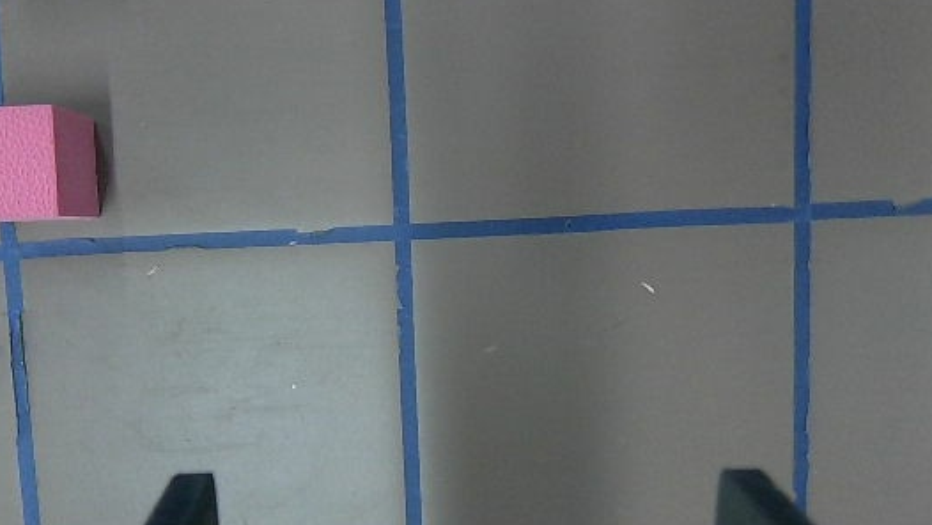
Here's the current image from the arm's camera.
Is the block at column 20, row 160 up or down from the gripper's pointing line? up
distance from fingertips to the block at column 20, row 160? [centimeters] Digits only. 36.7
